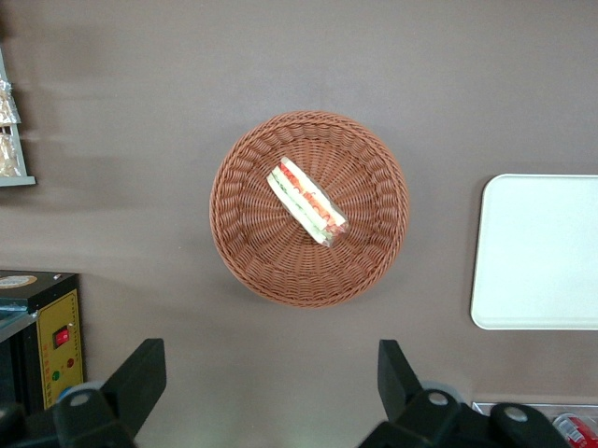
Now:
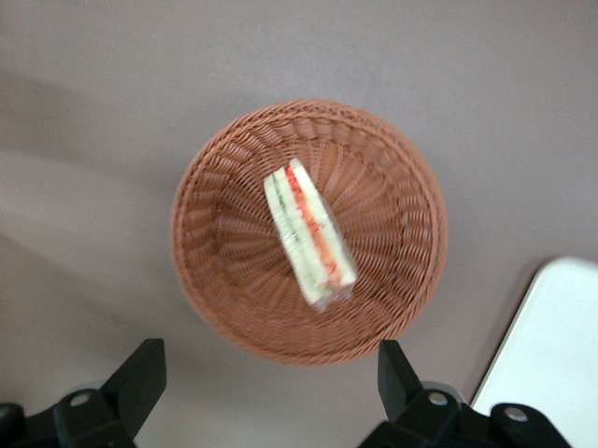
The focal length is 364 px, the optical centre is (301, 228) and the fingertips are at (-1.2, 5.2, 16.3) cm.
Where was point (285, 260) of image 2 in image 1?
[296, 233]
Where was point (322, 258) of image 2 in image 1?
[319, 213]
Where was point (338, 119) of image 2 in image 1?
[305, 121]
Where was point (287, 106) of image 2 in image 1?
[268, 123]
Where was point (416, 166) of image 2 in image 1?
[367, 137]
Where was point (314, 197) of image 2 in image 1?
[303, 177]
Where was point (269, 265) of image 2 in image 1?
[286, 241]
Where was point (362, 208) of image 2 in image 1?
[341, 179]
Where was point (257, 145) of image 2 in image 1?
[255, 156]
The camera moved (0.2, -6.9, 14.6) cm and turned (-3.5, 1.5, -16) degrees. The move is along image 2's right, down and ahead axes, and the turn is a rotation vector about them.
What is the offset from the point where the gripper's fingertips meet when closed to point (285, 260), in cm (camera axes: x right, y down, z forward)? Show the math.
Same point in image 1: (296, 233)
Lens distortion: small
Corrected for the turn = (296, 233) rotated by (3.5, -1.5, 16) degrees = (288, 208)
Shift in y = 208 - 260 = -52 px
Pixels from centre = 208 - 228 = -20 px
Depth = (focal length * move down - pixels from centre * move ahead) / shift = (364 * (-6.9) - (-20) * 14.6) / (-52) = (-2511.6 - (-292)) / (-52) = -2219.6 / (-52) = 42.7 cm
Right of the camera = (x - centre x) * depth / focal length = (285 - 301) * 42.7 / 364 = -1.9 cm
Down from the camera = (y - centre y) * depth / focal length = (260 - 228) * 42.7 / 364 = 3.8 cm
From the fingertips = (right, down, depth) - fingertips = (-1.9, 3.8, 42.7) - (-1.2, 5.2, 16.3) = (-0.7, -1.4, 26.4) cm
Between the fingers? no
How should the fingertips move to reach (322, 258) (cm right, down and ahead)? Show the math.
Same point in image 1: (319, 213)
Lens distortion: small
Corrected for the turn = (319, 213) rotated by (3.5, -1.5, 16) degrees = (316, 195)
Shift in y = 195 - 258 = -63 px
Pixels from centre = 195 - 228 = -33 px
Depth = (focal length * move down - pixels from centre * move ahead) / shift = (364 * (-6.9) - (-33) * 14.6) / (-63) = (-2511.6 - (-481.8)) / (-63) = -2029.8 / (-63) = 32.2 cm
Right of the camera = (x - centre x) * depth / focal length = (322 - 301) * 32.2 / 364 = 1.9 cm
Down from the camera = (y - centre y) * depth / focal length = (258 - 228) * 32.2 / 364 = 2.7 cm
From the fingertips = (right, down, depth) - fingertips = (1.9, 2.7, 32.2) - (-1.2, 5.2, 16.3) = (3.1, -2.5, 15.9) cm
Between the fingers? no
